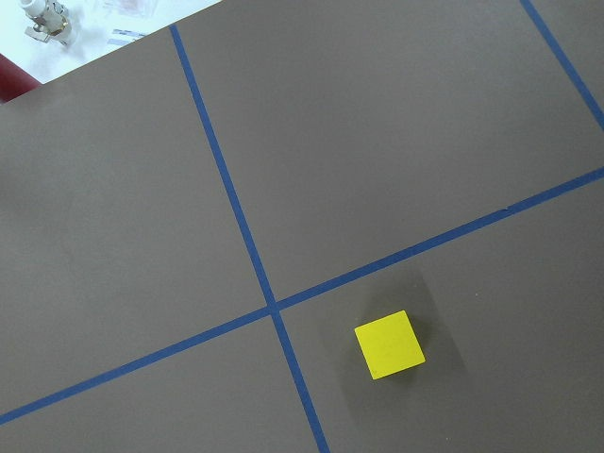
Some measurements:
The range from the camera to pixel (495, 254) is 453 mm.
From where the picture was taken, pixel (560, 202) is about 453 mm away.
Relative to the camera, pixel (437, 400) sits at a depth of 432 mm.
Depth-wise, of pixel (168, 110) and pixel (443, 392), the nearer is pixel (443, 392).
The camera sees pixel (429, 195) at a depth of 477 mm.
